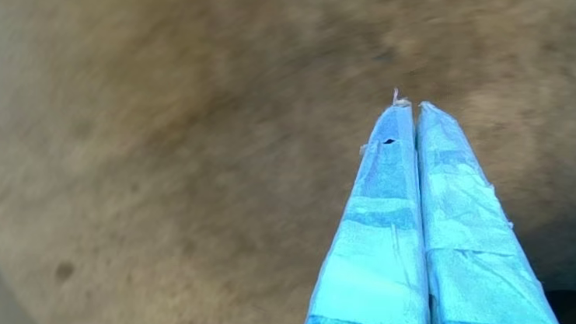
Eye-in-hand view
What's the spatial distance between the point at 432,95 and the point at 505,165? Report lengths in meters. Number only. 0.111
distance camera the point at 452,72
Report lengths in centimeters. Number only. 50.0
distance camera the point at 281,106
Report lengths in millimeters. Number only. 537
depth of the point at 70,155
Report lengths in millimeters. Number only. 590
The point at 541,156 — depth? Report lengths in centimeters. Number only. 50.9
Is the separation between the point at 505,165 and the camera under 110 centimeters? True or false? true
